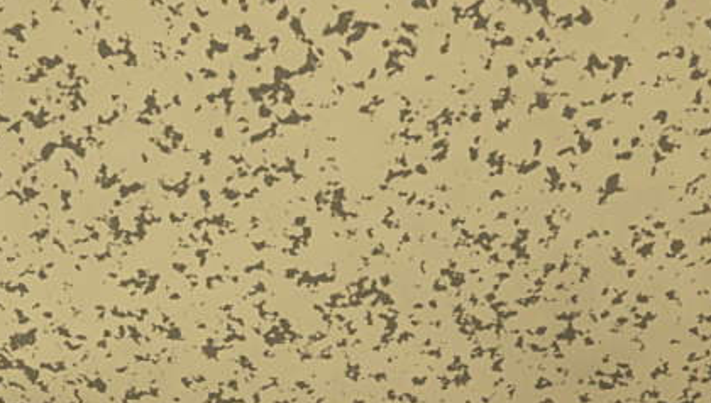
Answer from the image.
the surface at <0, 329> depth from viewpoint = 4.2 inches.
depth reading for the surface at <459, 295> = 4.2 inches.
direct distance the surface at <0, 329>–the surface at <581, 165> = 2.5 inches.
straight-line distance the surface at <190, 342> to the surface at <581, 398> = 1.7 inches.
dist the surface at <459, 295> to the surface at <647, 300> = 0.8 inches.
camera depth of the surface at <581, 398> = 4.5 inches.
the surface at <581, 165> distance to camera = 4.0 inches.
